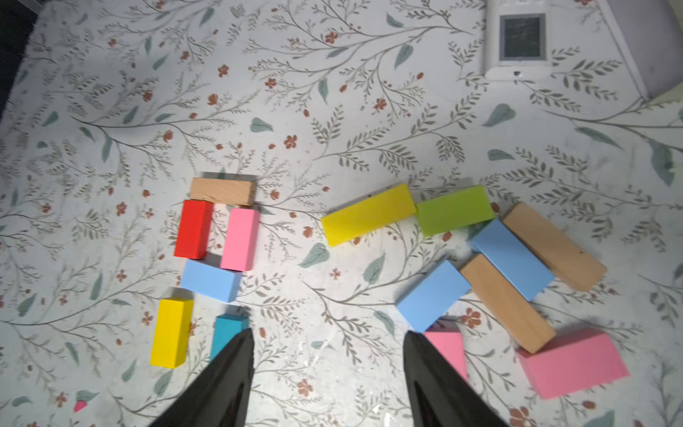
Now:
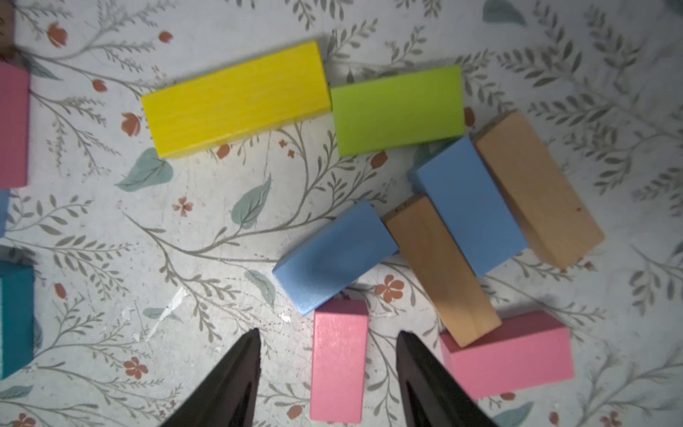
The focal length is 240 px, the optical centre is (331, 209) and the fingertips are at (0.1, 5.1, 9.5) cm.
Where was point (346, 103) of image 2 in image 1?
[425, 209]
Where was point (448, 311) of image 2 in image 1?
[515, 327]
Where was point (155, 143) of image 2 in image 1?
[324, 240]
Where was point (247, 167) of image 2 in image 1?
[371, 247]
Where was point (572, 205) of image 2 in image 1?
[576, 250]
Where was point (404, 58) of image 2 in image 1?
[450, 182]
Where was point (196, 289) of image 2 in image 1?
[343, 326]
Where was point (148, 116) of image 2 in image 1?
[324, 226]
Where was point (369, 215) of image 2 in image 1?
[449, 268]
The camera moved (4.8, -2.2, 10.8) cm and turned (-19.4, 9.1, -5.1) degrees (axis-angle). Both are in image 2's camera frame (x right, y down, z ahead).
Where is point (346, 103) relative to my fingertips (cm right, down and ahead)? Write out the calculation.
Match in image 1: (425, 209)
Lens distortion: small
Corrected for the turn = (425, 209) rotated by (19.4, -9.1, 5.1) degrees = (390, 134)
Shift in x = 390 - 346 = 44 px
Pixels from centre = 390 - 331 = 59 px
Depth = (focal length * move right - pixels from centre * move ahead) / shift = (240 * 4.8 - 59 * 10.8) / 44 = (1152 - 637.2) / 44 = 514.8 / 44 = 11.7 cm
Right of the camera: about 0.8 cm
Down from the camera: about -4.9 cm
From the fingertips = (right, down, depth) - fingertips = (0.8, -4.9, 11.7) - (0.1, 5.1, 9.5) = (0.7, -10.0, 2.2) cm
Between the fingers? no
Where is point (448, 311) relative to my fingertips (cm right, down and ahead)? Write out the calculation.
Match in image 1: (515, 327)
Lens distortion: small
Corrected for the turn = (515, 327) rotated by (19.4, -9.1, 5.1) degrees = (441, 243)
Shift in y = 243 - 311 = -68 px
Pixels from centre = 243 - 209 = 34 px
Depth = (focal length * move down - pixels from centre * move ahead) / shift = (240 * (-2.2) - 34 * 10.8) / (-68) = (-528 - 367.2) / (-68) = -895.2 / (-68) = 13.2 cm
Right of the camera: about 6.5 cm
Down from the camera: about 5.2 cm
From the fingertips = (right, down, depth) - fingertips = (6.5, 5.2, 13.2) - (0.1, 5.1, 9.5) = (6.4, 0.1, 3.7) cm
Between the fingers? no
